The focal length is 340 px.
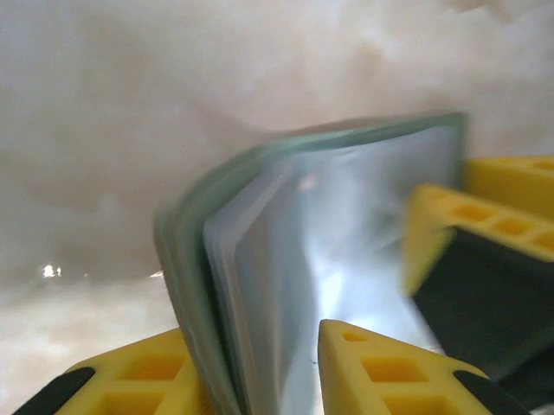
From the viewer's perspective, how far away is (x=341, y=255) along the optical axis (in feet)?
0.453

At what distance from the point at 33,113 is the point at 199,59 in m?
0.046

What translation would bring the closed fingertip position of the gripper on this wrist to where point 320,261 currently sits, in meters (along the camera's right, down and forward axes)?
(0.019, -0.014, 0.041)

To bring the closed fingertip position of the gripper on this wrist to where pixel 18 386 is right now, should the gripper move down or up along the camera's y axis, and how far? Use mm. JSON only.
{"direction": "down", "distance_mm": 22}

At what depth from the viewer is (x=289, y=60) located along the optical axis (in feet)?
0.355

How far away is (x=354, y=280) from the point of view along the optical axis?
0.475 feet

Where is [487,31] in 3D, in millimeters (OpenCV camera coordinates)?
(87, -72, 135)

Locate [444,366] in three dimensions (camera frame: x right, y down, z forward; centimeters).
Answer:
(3.3, 3.0, 6.5)

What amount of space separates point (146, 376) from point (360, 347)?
0.149 feet

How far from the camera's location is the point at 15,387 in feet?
0.349

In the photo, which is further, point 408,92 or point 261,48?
point 408,92

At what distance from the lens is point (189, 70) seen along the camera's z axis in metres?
0.098

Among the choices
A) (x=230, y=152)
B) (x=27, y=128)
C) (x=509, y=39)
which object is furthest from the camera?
(x=509, y=39)

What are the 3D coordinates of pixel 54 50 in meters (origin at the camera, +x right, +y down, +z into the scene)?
(-0.055, -0.040, 0.085)

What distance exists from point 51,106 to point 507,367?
142 mm

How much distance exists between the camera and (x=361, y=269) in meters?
0.144

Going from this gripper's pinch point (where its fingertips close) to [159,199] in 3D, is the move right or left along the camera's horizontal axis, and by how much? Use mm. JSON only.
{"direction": "left", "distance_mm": 35}

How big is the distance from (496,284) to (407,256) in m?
0.037

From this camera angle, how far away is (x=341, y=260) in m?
0.139

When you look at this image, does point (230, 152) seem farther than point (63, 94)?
Yes

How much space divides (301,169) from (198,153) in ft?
0.119

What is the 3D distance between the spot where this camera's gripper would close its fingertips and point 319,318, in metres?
0.052

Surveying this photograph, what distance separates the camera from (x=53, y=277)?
3.98 inches

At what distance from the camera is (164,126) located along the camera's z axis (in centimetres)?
10.0

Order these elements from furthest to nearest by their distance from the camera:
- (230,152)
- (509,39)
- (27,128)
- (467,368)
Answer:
1. (509,39)
2. (230,152)
3. (27,128)
4. (467,368)

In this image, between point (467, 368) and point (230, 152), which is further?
point (230, 152)
